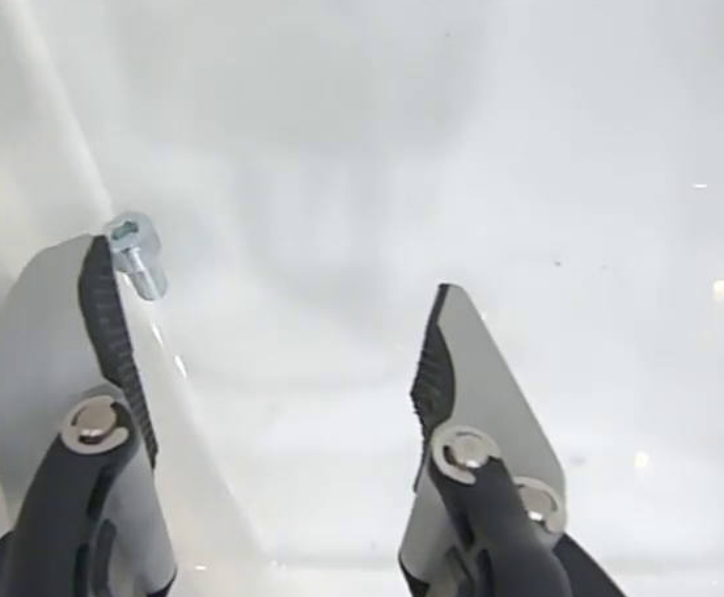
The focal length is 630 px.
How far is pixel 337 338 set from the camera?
164mm

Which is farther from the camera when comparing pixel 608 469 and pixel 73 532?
pixel 608 469

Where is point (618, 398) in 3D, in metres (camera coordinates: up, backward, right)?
(-0.026, -0.173, 0.067)

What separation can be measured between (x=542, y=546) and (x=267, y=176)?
0.293ft

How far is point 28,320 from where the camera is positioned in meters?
0.10

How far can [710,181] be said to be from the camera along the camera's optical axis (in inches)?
5.16

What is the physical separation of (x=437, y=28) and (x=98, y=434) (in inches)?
3.52

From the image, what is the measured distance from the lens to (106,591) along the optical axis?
73mm

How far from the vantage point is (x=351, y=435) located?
0.19 metres

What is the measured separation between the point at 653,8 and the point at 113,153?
10.7 centimetres

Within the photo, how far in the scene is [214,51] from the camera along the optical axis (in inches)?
4.63

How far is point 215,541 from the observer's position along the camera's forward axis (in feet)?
0.78

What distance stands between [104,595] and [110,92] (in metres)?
0.10

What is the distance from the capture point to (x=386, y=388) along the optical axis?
17.6 cm

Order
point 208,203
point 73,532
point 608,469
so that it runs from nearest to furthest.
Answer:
point 73,532, point 208,203, point 608,469

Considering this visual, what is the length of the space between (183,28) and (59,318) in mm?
59

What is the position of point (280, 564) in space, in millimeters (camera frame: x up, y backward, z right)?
(-106, -246, -32)

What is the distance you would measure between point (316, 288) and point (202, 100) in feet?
0.17

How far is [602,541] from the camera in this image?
21.9 cm

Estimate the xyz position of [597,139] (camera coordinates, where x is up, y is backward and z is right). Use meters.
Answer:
(0.030, -0.126, 0.045)

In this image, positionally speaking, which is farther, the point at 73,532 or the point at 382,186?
the point at 382,186

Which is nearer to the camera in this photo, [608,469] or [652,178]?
[652,178]

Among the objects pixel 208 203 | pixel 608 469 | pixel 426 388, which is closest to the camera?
pixel 426 388
